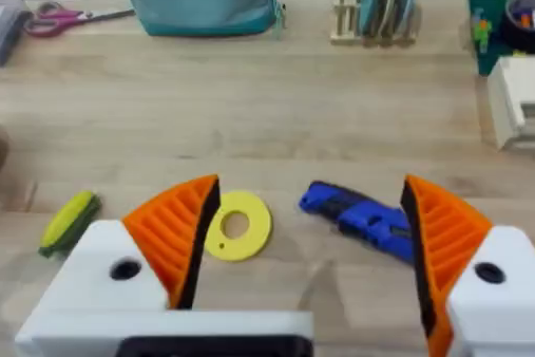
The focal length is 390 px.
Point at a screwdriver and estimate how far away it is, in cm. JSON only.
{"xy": [362, 219], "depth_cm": 44.5}
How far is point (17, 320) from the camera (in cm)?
47.3
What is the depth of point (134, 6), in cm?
62.3
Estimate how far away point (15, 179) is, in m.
0.559
